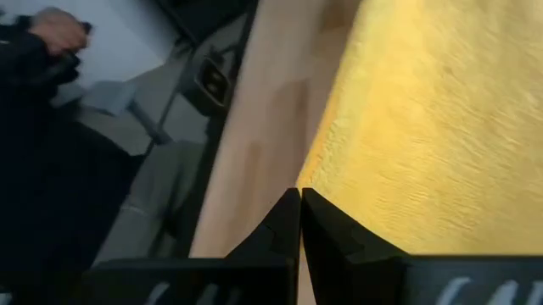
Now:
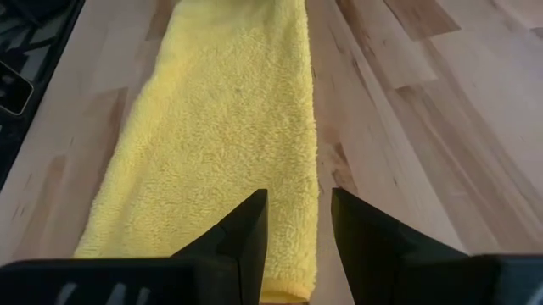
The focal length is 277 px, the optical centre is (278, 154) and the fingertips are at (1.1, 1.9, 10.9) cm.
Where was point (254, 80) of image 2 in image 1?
[469, 54]
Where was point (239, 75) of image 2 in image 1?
[447, 53]
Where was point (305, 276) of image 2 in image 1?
out of view
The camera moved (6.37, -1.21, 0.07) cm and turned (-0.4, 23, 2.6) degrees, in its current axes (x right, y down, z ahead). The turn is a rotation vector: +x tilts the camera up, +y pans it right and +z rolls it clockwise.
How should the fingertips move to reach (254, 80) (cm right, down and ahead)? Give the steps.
Match in image 1: (469, 54)
Lens distortion: small
With the camera's turn undone = (469, 54) rotated by (0.4, -23, -2.6) degrees = (331, 63)
Shift in x = 331 - 254 = 77 px
Pixels from centre = 331 - 278 = 53 px
Depth = (focal length · move right - pixels from centre · move ahead) / shift = (277 · 6.37 - 53 · 0.07) / 77 = (1764.49 - 3.71) / 77 = 1760.78 / 77 = 22.9 cm
Right of the camera = (x - centre x) · depth / focal length = (254 - 278) · 22.9 / 277 = -2.0 cm
Down from the camera = (y - centre y) · depth / focal length = (80 - 154) · 22.9 / 277 = -6.1 cm
From the fingertips = (right, down, depth) - fingertips = (-2.0, -6.1, 22.9) - (1.1, 1.9, 10.9) = (-3.1, -8.0, 12.0) cm
Would closing now pinch that exact spot? no
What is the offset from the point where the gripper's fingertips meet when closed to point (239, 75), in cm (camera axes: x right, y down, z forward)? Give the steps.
Match in image 1: (447, 53)
Lens distortion: small
With the camera's turn undone = (447, 53) rotated by (0.4, -23, -2.6) degrees = (315, 60)
Shift in x = 315 - 239 = 76 px
Pixels from centre = 315 - 278 = 37 px
Depth = (focal length · move right - pixels from centre · move ahead) / shift = (277 · 6.37 - 37 · 0.07) / 76 = (1764.49 - 2.59) / 76 = 1761.9 / 76 = 23.2 cm
Right of the camera = (x - centre x) · depth / focal length = (239 - 278) · 23.2 / 277 = -3.3 cm
Down from the camera = (y - centre y) · depth / focal length = (75 - 154) · 23.2 / 277 = -6.6 cm
From the fingertips = (right, down, depth) - fingertips = (-3.3, -6.6, 23.2) - (1.1, 1.9, 10.9) = (-4.4, -8.5, 12.3) cm
Would closing now pinch that exact spot? no
